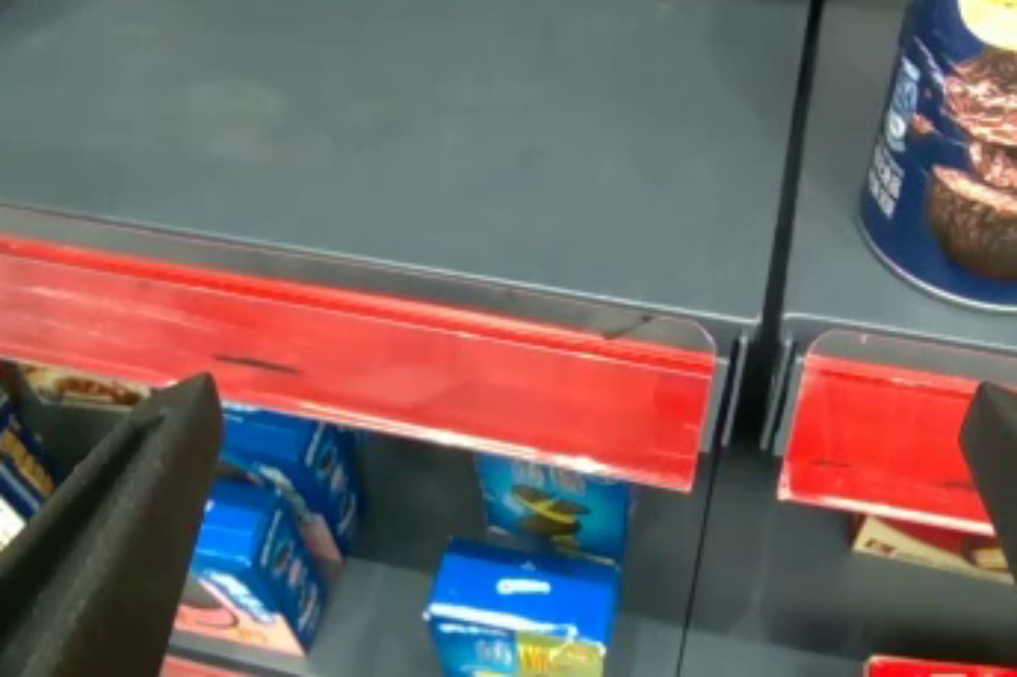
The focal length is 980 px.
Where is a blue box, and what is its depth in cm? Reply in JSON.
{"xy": [518, 613], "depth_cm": 51.0}
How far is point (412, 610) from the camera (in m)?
0.635
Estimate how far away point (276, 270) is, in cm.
27.4
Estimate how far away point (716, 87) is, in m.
0.307
